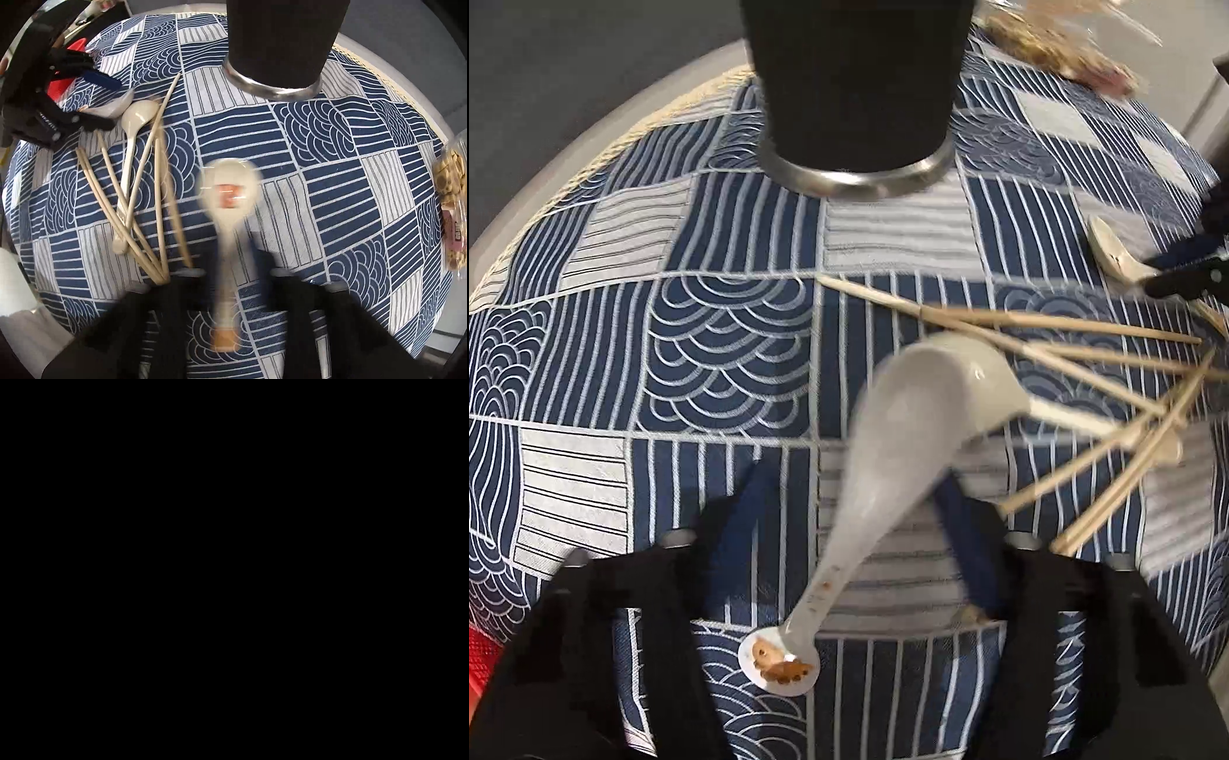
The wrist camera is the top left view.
Q: camera to the blue-and-white patterned tablecloth near [335, 175] distance pls
A: The range from the camera to the blue-and-white patterned tablecloth near [335, 175] is 138 millimeters.
Q: camera to the surface at [342, 139] distance pls
A: The range from the camera to the surface at [342, 139] is 146 millimeters.
Q: camera to the surface at [168, 295] distance pls
A: The range from the camera to the surface at [168, 295] is 67 millimeters.
